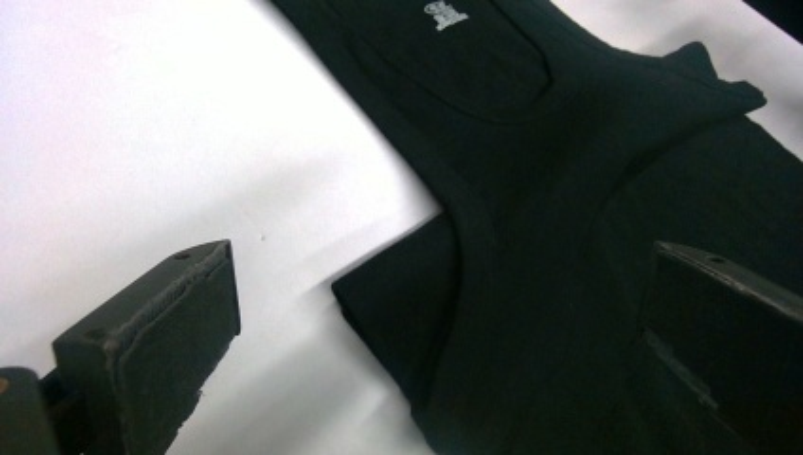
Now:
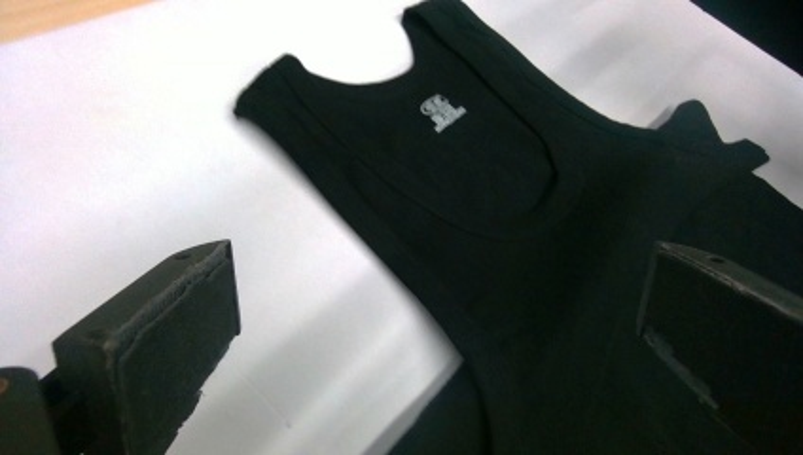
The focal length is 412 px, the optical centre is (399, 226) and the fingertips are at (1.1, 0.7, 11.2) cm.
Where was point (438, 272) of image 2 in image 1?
[425, 135]
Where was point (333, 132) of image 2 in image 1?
[336, 9]
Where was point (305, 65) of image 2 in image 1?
out of view
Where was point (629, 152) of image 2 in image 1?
[625, 72]
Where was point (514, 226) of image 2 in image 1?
[505, 114]
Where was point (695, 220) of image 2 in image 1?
[685, 142]
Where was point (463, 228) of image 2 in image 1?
[454, 106]
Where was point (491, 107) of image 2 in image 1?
[493, 18]
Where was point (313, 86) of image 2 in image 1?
out of view
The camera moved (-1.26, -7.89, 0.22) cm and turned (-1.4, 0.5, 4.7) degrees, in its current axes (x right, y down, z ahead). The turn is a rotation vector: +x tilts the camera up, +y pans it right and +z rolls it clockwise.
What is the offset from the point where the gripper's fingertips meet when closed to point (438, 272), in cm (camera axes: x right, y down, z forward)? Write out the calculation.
Same point in image 1: (425, 135)
Lens distortion: small
Corrected for the turn = (425, 135) rotated by (1.4, -0.5, -4.7) degrees = (414, 123)
Parallax in y = 123 - 272 = -149 px
Pixels from centre = 123 - 226 = -103 px
Depth = (focal length · move down - pixels from centre · move ahead) / parallax = (412 · (-7.89) - (-103) · 0.22) / (-149) = (-3250.68 - (-22.66)) / (-149) = -3228.02 / (-149) = 21.7 cm
Right of the camera = (x - centre x) · depth / focal length = (438 - 399) · 21.7 / 412 = 2.1 cm
Down from the camera = (y - centre y) · depth / focal length = (272 - 226) · 21.7 / 412 = 2.4 cm
Offset = (right, down, depth) - fingertips = (2.1, 2.4, 21.7) - (1.1, 0.7, 11.2) = (1.0, 1.7, 10.5) cm
Between the fingers? no
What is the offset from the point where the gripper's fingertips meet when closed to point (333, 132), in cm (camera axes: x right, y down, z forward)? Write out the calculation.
Same point in image 1: (336, 9)
Lens distortion: small
Corrected for the turn = (336, 9) rotated by (1.4, -0.5, -4.7) degrees = (313, 2)
Parallax in y = 2 - 132 = -130 px
Pixels from centre = 2 - 226 = -224 px
Depth = (focal length · move down - pixels from centre · move ahead) / parallax = (412 · (-7.89) - (-224) · 0.22) / (-130) = (-3250.68 - (-49.28)) / (-130) = -3201.4 / (-130) = 24.6 cm
Right of the camera = (x - centre x) · depth / focal length = (333 - 399) · 24.6 / 412 = -3.9 cm
Down from the camera = (y - centre y) · depth / focal length = (132 - 226) · 24.6 / 412 = -5.6 cm
Offset = (right, down, depth) - fingertips = (-3.9, -5.6, 24.6) - (1.1, 0.7, 11.2) = (-5.0, -6.3, 13.4) cm
Between the fingers? no
